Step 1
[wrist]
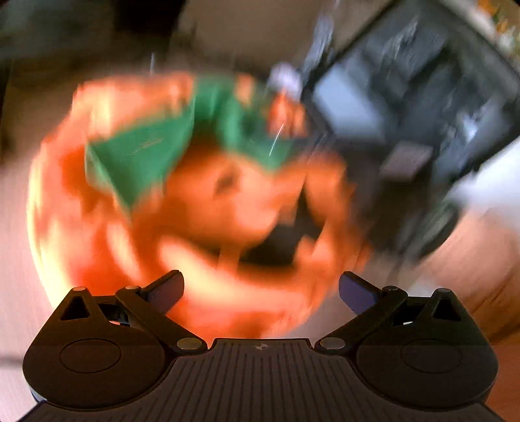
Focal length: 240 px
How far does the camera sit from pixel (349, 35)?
41.7 cm
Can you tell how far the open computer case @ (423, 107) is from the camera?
31.2 cm
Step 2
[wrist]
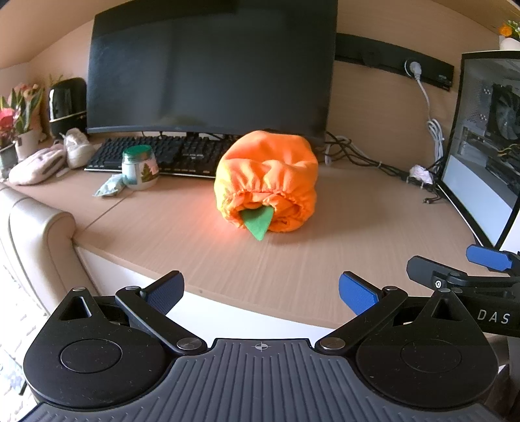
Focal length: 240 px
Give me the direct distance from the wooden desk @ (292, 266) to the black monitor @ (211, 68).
43.9 cm
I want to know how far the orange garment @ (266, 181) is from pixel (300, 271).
13.3 cm
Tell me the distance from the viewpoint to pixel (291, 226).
36.0 cm
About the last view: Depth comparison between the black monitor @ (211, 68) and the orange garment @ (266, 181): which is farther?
The black monitor
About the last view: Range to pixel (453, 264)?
31.4 cm
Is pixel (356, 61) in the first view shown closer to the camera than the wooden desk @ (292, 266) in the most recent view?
No
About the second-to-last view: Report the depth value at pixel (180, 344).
6.2 cm
